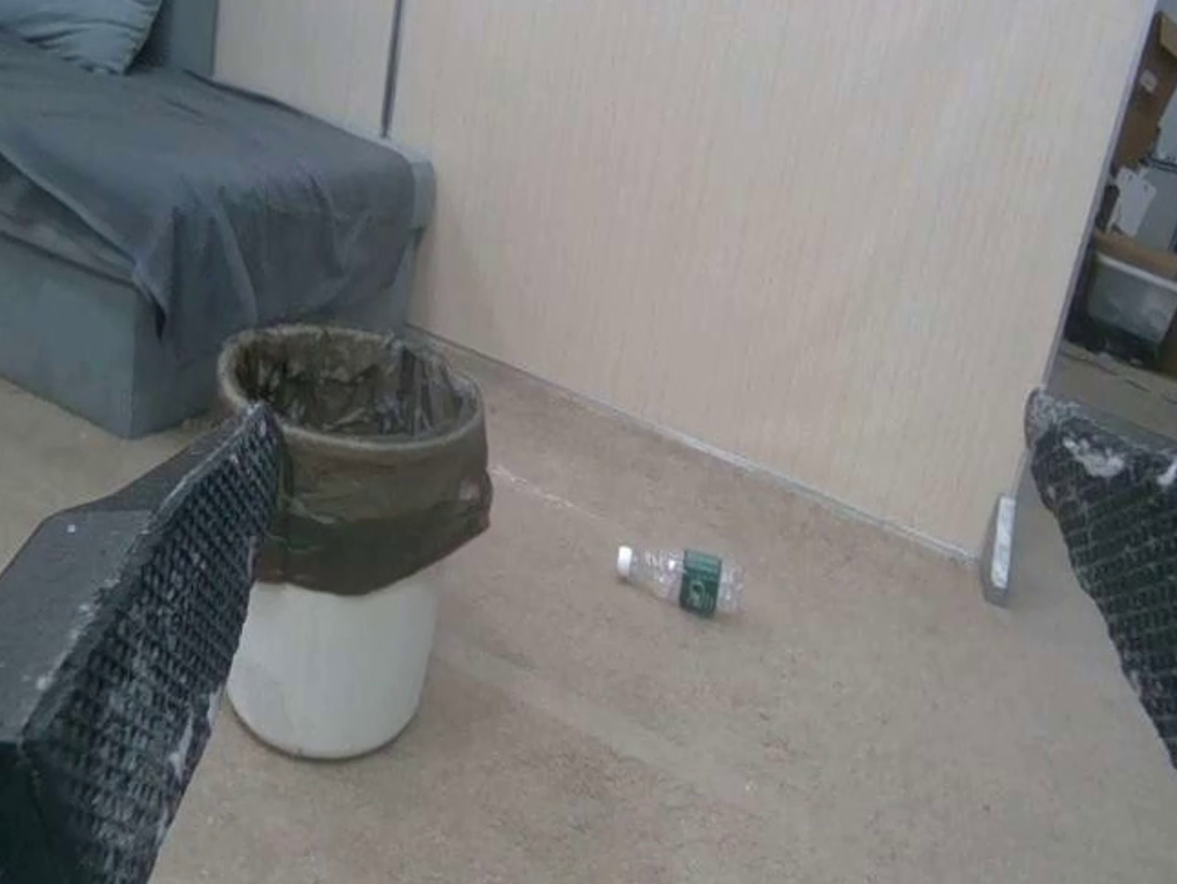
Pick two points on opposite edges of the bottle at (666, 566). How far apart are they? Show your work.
Actual span ≈ 17.3 cm
Edge pixels: (624, 547), (738, 600)
Span in the image = sqrt((738 - 624)^2 + (600 - 547)^2) = 126 px
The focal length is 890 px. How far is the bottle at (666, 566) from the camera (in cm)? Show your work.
Depth = focal length * actual span / span in the image = 890 * 17.3 / 126 = 122.2 cm
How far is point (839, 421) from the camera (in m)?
1.710
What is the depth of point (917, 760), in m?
1.094
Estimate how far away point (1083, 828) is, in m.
1.059
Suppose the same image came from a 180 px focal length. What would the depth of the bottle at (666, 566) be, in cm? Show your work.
Depth = focal length * actual span / span in the image = 180 * 17.3 / 126 = 24.7 cm
